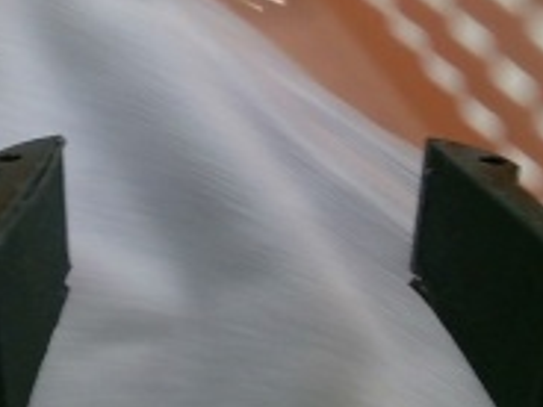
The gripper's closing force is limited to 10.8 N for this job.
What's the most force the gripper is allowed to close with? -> 10.8 N
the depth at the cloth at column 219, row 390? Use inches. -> around 6.7 inches
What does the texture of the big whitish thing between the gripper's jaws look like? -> Fine streaky lines with soft folds
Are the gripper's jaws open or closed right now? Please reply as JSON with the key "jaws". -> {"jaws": "open"}
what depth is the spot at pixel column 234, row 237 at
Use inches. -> around 7.2 inches
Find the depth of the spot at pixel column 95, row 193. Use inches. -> around 7.2 inches
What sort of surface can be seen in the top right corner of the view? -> It is a smooth, somewhat shiny orange-brown surface with rows of pale spots.
